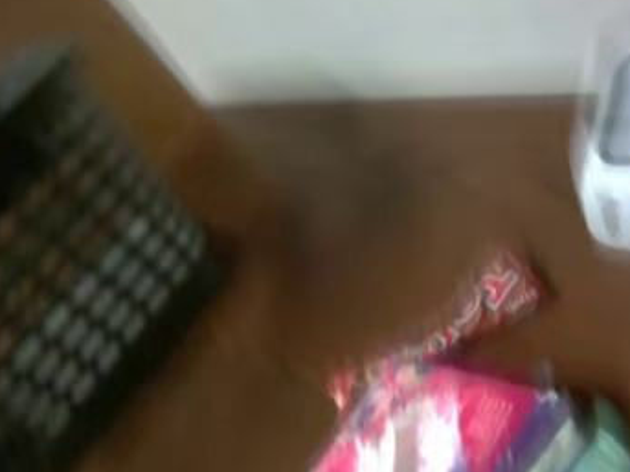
Work out how much farther the spot at (305, 76) lies from the camera than the spot at (392, 285) does. Roughly 29.0 centimetres
I'd like the distance from the camera to the spot at (471, 83). Roughly 61.7 centimetres
Give me the depth of the spot at (83, 425). Roughly 56.7 centimetres
What's the z-distance of the spot at (307, 140) from the camera? Roughly 75.9 centimetres
Tell me the distance between the camera and the spot at (500, 450). Roughly 28.9 centimetres
